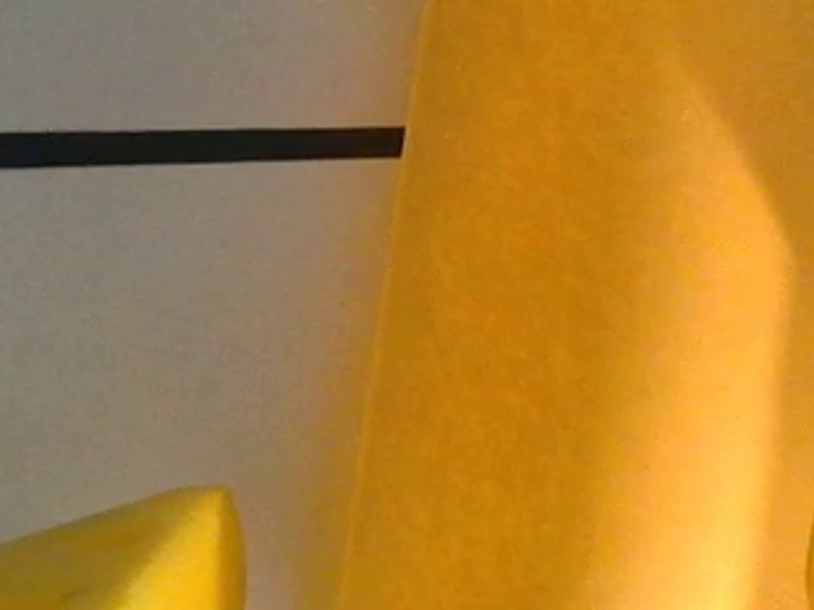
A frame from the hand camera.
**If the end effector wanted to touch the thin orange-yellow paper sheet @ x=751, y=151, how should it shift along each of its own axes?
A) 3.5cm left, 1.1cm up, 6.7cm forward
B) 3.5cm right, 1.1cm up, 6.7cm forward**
B

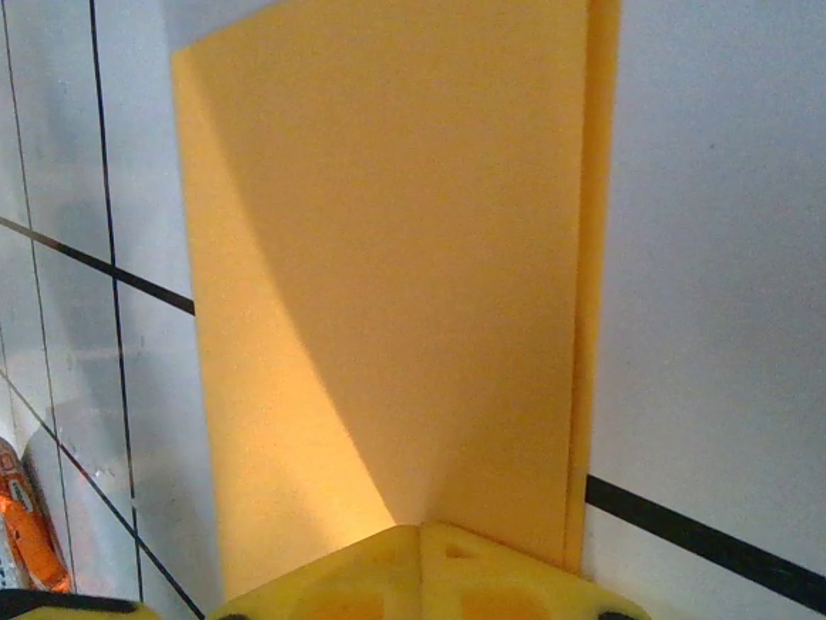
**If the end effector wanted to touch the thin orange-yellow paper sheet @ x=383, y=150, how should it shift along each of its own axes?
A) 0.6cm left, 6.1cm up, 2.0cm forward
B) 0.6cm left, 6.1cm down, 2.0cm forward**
A

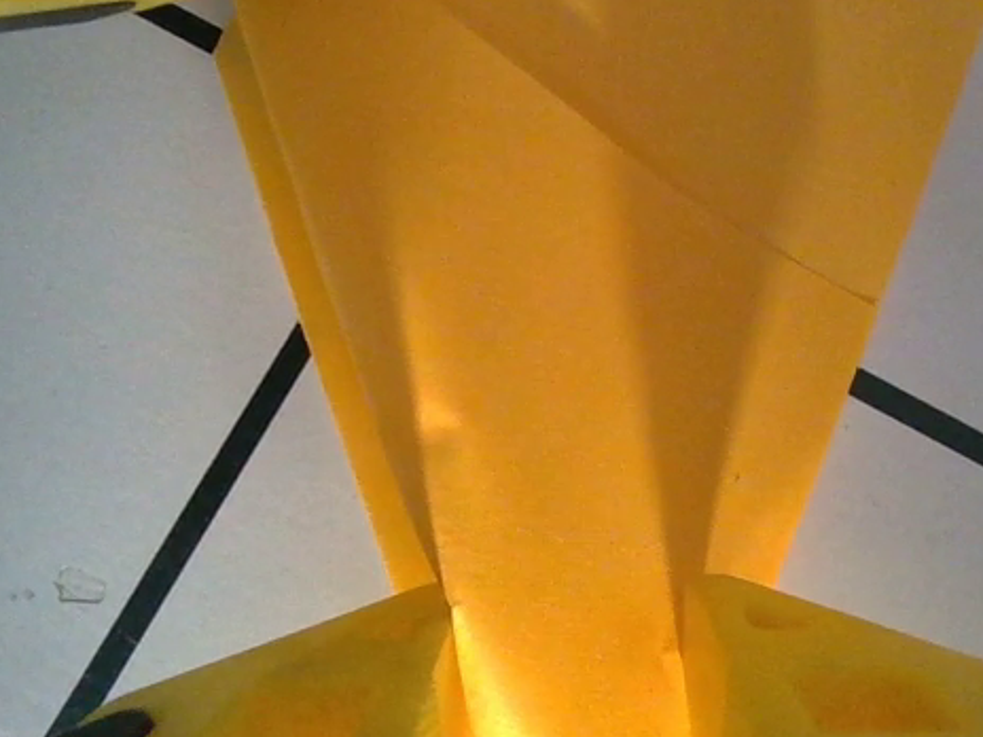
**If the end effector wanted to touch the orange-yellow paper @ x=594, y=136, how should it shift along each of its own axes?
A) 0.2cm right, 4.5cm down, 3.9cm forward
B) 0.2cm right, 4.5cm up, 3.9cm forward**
B

